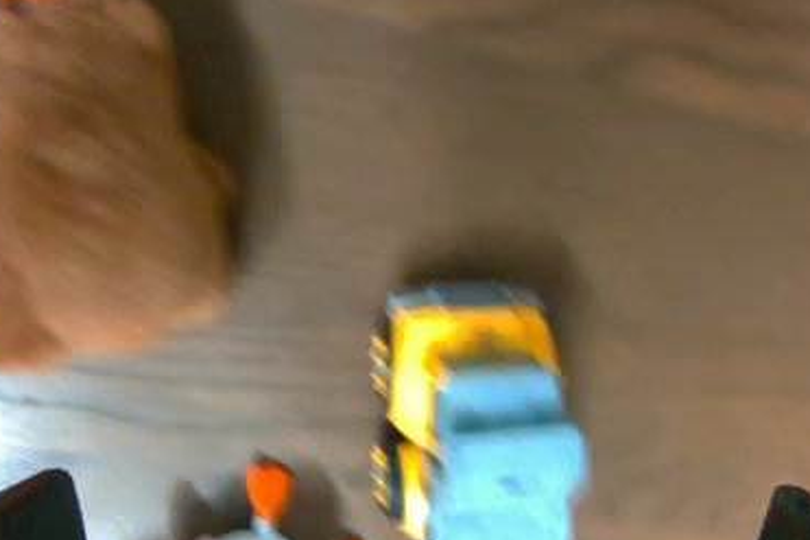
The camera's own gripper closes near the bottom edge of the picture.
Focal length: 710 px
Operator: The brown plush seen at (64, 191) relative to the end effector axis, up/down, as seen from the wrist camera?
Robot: 16 mm up.
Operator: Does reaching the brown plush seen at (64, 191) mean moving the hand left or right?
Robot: Left.
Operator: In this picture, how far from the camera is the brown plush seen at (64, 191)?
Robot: 181 mm.
